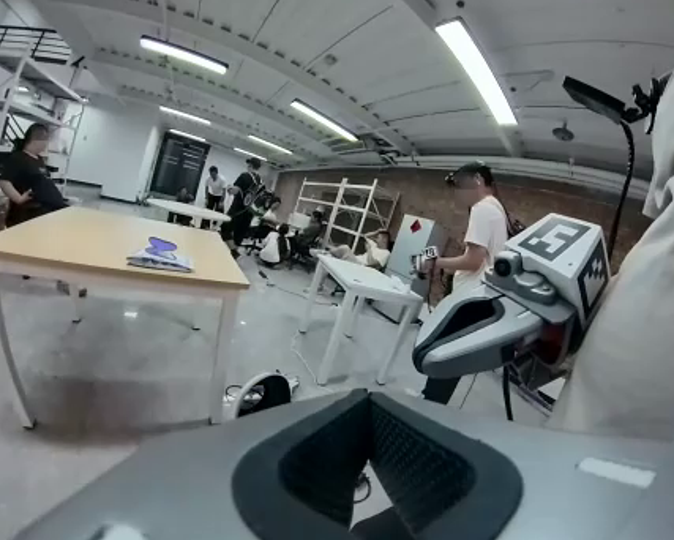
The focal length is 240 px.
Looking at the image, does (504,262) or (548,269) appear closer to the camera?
(548,269)

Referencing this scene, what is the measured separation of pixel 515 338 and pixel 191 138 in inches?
304.57

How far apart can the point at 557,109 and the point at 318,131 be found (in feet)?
14.982

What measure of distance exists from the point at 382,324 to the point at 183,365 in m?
2.429

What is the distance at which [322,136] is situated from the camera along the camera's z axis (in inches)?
199.14

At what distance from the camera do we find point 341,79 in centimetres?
275.8

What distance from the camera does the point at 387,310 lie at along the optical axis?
352.8 cm

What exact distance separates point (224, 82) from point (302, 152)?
8.930ft

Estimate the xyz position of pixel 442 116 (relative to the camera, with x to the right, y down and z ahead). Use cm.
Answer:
(140.8, -215.9, 278.2)

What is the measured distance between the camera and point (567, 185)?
2161 millimetres

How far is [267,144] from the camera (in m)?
5.840

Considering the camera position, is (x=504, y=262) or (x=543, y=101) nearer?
(x=504, y=262)

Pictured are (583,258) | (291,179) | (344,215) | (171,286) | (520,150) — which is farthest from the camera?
(291,179)

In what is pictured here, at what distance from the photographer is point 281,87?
135.46 inches

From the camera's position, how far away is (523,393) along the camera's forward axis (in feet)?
6.753

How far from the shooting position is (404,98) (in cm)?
274.7

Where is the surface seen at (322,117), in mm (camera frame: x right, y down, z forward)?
(-258, -2340, 3341)

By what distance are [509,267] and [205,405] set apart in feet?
4.878

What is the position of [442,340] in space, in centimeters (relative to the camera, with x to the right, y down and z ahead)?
(8.3, 5.6, 17.2)

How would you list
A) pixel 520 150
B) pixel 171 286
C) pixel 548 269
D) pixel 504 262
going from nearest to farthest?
pixel 548 269
pixel 504 262
pixel 171 286
pixel 520 150

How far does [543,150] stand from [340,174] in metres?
4.532

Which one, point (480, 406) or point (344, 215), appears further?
point (344, 215)

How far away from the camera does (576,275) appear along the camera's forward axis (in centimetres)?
12.3
